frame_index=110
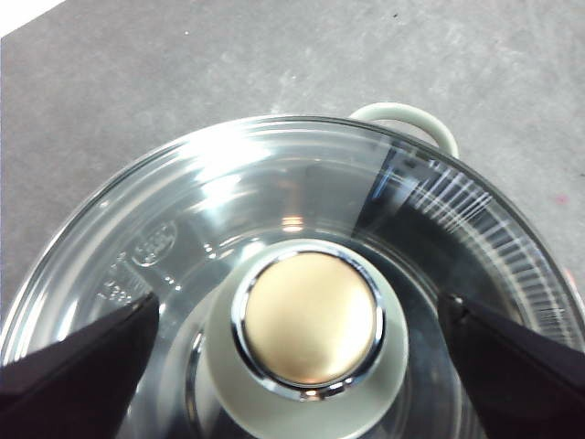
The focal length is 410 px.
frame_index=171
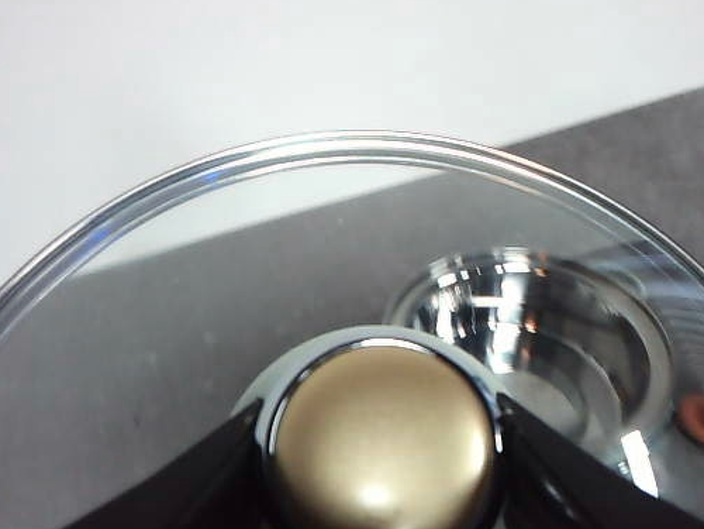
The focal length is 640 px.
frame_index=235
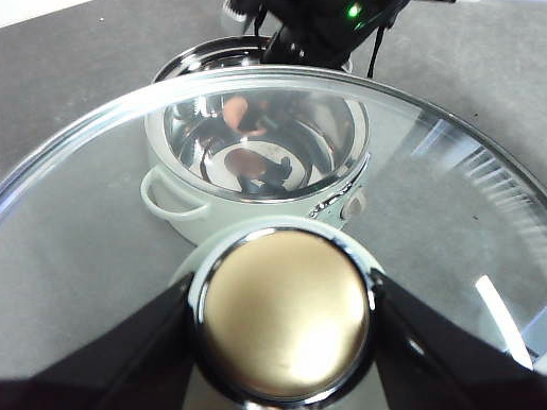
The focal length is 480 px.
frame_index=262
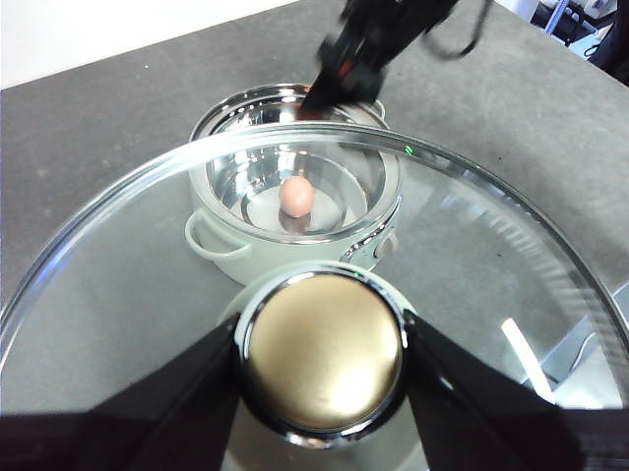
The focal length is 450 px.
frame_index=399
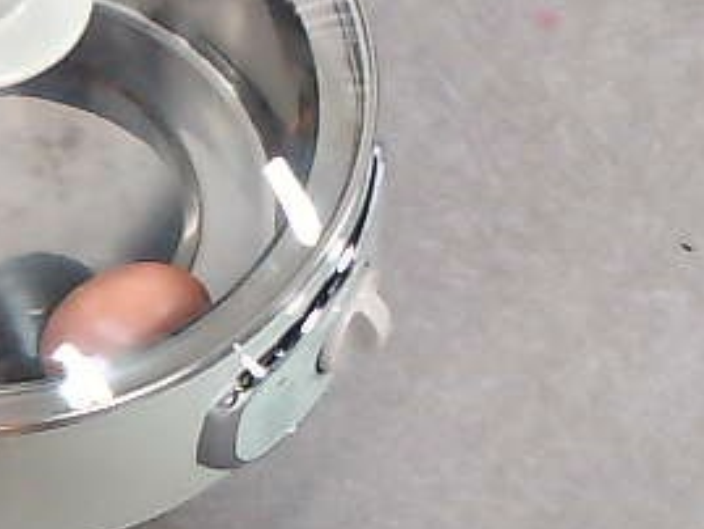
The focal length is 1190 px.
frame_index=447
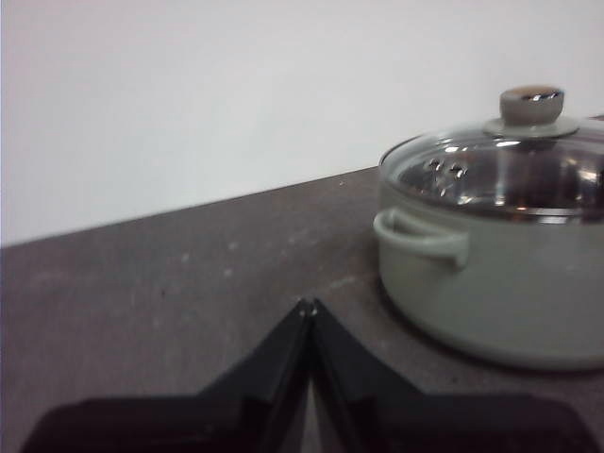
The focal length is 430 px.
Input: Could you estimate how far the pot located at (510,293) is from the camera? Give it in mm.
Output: about 283 mm
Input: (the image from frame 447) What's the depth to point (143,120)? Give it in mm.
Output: about 662 mm
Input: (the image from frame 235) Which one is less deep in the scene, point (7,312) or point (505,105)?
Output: point (7,312)
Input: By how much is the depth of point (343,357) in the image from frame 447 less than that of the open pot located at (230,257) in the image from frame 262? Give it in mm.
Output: 372 mm
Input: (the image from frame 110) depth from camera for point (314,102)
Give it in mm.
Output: about 404 mm
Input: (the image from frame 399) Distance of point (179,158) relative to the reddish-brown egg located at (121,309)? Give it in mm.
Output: about 107 mm
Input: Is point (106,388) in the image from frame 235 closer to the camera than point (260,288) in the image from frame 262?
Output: yes
